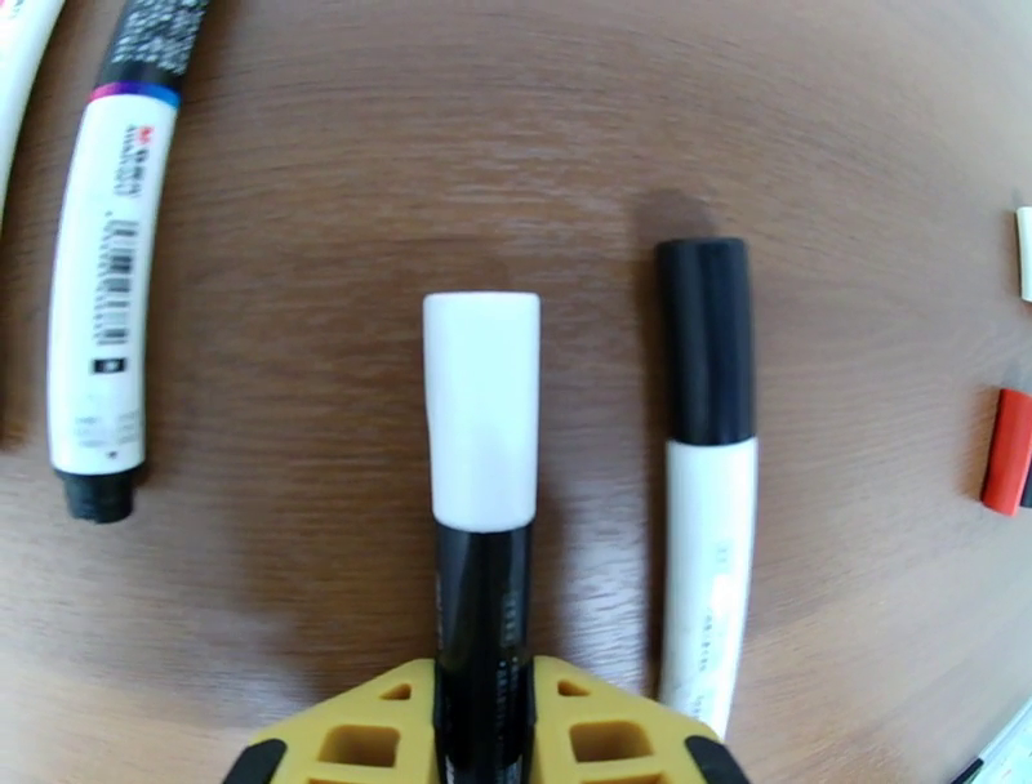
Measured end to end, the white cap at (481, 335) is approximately 0.031 m.
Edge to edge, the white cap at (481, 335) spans 0.015 m.
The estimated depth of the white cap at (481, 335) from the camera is 0.067 m.
